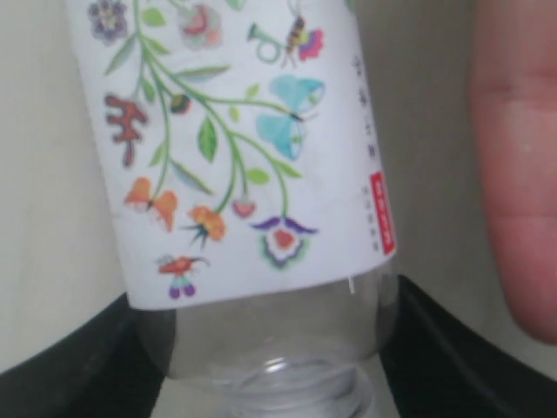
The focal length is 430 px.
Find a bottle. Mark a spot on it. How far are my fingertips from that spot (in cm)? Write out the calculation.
Where the fingertips would meet: at (282, 303), depth ≈ 12.0 cm
Bottle: at (229, 106), depth ≈ 7.8 cm
Ahead = object depth - fingertip depth = 7.8 - 12.0 = -4.2 cm
Right of the fingertips ≈ -1.0 cm
Down from the fingertips ≈ -4.7 cm
Distance = √(ahead² + right² + down²) = √((-4.2)² + (-1.0)² + (-4.7)²) = 6.4 cm
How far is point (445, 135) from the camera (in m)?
0.135
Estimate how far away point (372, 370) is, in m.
0.145
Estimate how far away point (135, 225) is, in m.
0.082
